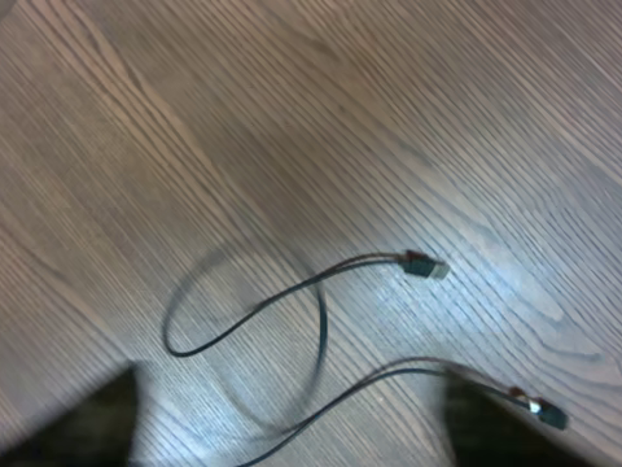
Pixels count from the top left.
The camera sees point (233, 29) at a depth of 32.3 centimeters.
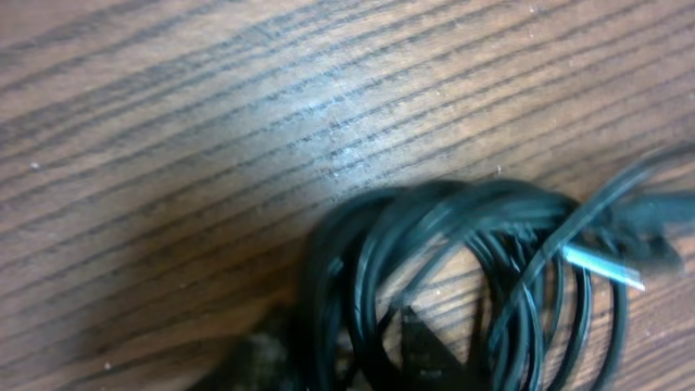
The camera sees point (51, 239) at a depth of 9.6 centimeters.
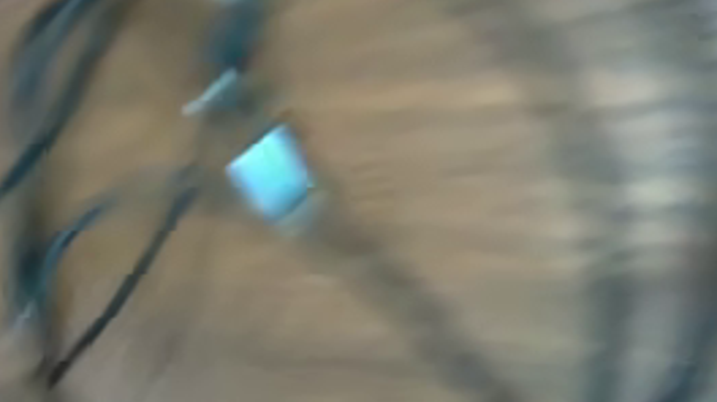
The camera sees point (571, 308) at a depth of 21.2 centimeters.
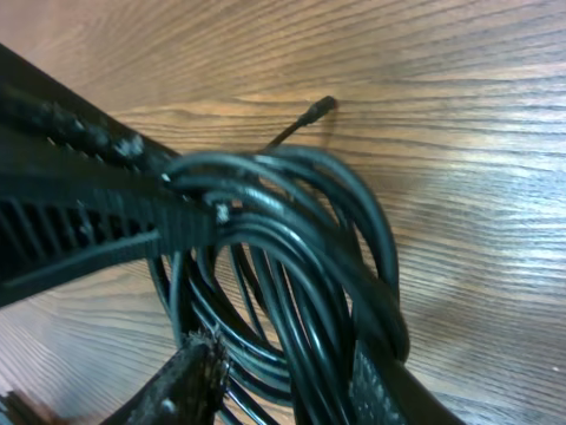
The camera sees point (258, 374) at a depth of 12.0 centimeters.
